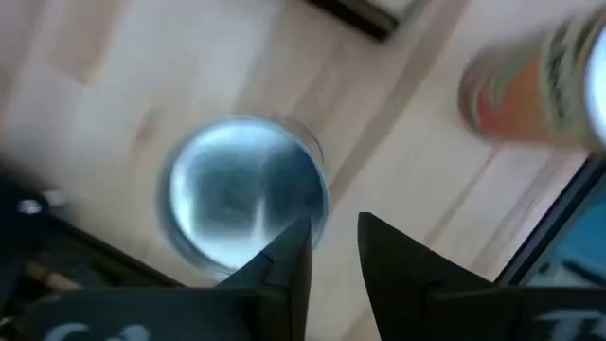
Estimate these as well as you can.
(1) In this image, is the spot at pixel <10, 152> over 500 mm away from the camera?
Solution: Nope
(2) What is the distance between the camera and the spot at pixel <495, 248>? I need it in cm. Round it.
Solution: 22 cm
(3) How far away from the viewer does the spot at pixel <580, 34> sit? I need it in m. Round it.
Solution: 0.12 m
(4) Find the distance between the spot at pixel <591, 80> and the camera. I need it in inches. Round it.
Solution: 4 in
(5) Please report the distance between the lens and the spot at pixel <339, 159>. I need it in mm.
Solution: 216 mm
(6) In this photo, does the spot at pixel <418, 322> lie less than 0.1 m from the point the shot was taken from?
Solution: Yep
